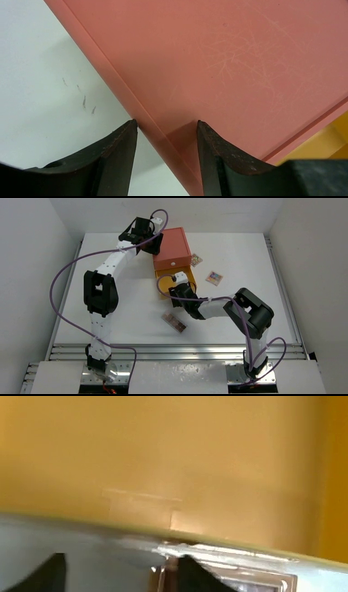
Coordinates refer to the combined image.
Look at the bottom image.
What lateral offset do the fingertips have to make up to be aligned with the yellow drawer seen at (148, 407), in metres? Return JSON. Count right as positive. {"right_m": 0.014}
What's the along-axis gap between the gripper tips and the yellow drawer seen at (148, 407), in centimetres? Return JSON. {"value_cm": 7.6}
